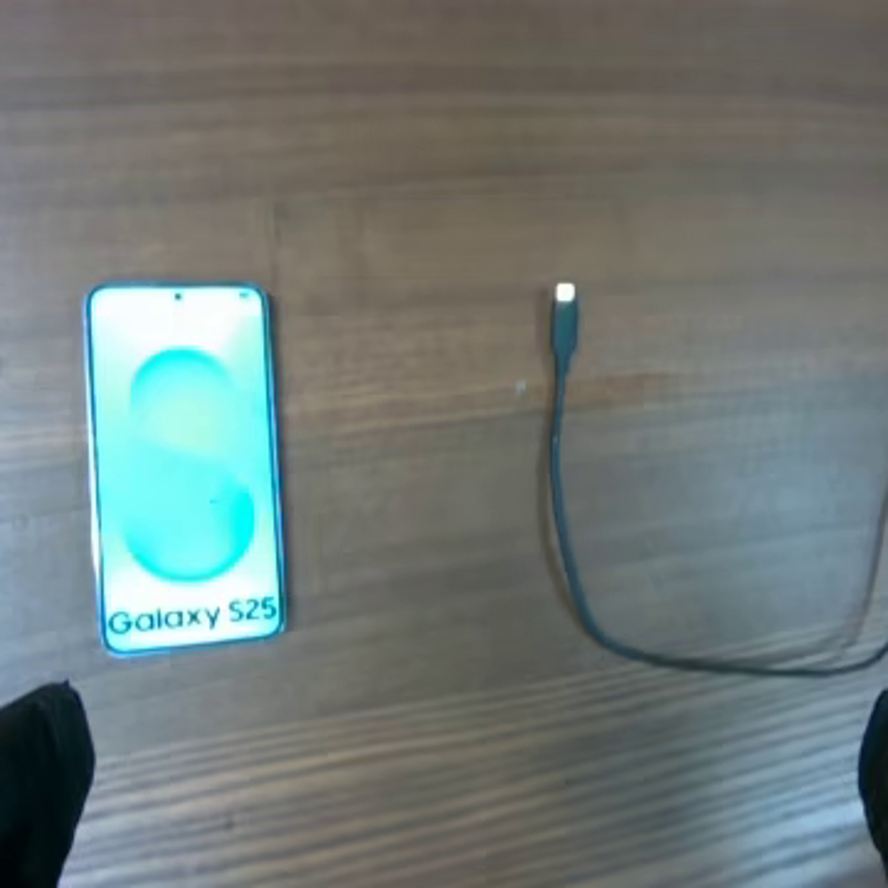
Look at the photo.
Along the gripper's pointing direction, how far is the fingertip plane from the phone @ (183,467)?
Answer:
0.211 m
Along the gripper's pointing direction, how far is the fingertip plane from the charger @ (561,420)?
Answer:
0.273 m
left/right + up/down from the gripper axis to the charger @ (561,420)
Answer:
Right by 0.035 m; down by 0.083 m
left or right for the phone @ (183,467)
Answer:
Left
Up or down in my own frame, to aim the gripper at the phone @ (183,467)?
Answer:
Down
